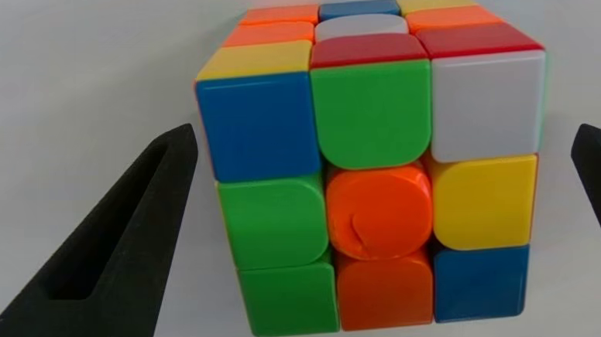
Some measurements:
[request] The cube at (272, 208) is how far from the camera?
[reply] 3.4 inches
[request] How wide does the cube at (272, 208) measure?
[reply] 0.7 inches
